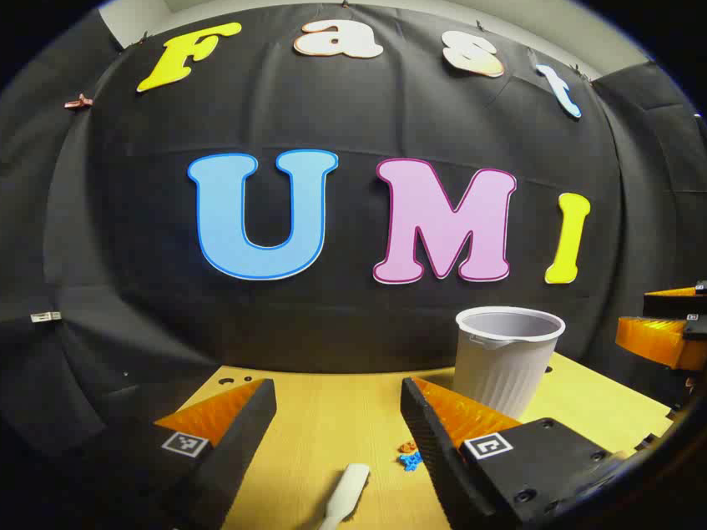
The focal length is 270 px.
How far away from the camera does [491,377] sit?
363 mm

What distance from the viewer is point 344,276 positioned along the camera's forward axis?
0.531 metres

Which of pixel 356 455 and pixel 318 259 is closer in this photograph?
pixel 356 455

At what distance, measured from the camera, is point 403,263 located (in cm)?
52.6

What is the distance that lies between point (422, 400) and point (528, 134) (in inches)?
28.73

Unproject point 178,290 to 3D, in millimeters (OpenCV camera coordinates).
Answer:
(-384, 65, 494)

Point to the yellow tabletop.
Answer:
(319, 406)

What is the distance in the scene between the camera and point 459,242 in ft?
1.716

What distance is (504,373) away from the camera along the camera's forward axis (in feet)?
1.143

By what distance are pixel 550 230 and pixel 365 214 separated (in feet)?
1.590

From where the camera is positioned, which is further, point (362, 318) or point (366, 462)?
point (362, 318)

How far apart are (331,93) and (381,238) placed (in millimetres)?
359

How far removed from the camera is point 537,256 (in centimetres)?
55.6

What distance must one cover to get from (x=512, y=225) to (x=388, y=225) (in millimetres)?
300

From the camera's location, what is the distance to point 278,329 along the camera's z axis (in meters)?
0.552

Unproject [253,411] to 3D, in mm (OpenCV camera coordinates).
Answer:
(-44, 77, 99)

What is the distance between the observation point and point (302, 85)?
42.7cm
